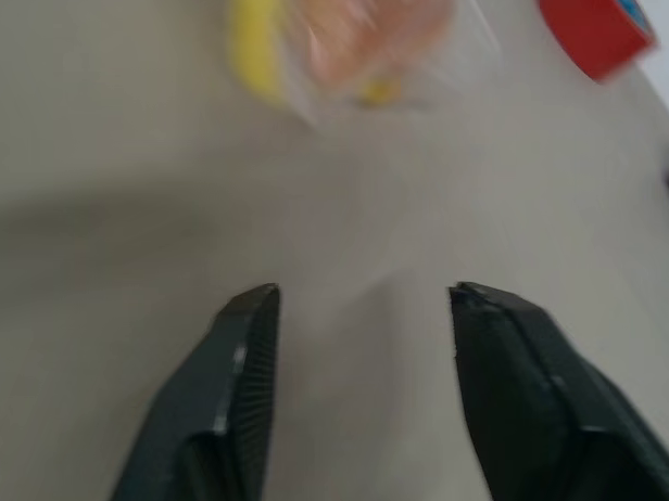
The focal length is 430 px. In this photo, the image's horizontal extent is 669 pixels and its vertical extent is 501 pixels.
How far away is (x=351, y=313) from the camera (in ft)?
0.39

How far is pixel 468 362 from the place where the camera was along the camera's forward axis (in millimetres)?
83

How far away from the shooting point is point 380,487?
9.4cm

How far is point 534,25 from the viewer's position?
37.9cm

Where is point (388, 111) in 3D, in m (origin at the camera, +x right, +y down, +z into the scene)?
(0.022, -0.058, 0.178)

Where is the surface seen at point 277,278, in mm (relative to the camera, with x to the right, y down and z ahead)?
(-15, 7, 111)

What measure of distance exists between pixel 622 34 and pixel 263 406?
43.7 cm

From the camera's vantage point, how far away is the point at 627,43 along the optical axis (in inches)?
14.27

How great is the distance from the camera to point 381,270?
0.448 feet

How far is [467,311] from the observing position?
8.4 cm

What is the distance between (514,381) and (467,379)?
0.75 inches

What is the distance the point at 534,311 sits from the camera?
7.5 cm

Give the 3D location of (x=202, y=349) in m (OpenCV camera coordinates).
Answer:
(-0.021, 0.016, 0.068)

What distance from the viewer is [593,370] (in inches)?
2.56
